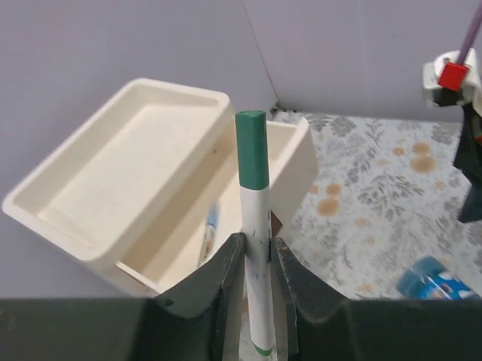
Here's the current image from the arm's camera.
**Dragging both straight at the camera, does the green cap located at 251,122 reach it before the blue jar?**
Yes.

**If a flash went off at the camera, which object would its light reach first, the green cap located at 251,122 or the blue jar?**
The green cap.

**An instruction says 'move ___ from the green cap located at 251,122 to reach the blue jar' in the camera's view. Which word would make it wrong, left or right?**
Left.

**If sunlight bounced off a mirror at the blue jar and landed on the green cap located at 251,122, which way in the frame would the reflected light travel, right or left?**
Left.

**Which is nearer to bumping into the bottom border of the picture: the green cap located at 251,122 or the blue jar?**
The blue jar.

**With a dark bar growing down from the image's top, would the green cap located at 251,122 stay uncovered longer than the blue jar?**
No.

